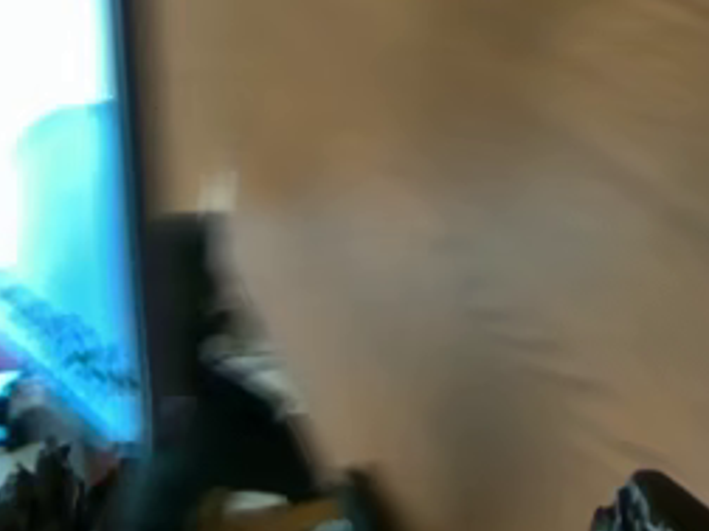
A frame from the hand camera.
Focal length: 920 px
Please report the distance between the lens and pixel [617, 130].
Around 0.343 m.
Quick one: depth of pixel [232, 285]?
Around 0.911 m.
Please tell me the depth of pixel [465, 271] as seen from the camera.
Around 0.465 m.
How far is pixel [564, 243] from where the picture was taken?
Around 0.384 m.
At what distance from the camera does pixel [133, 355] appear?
Around 0.133 m.
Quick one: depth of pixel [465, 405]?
Around 0.479 m.
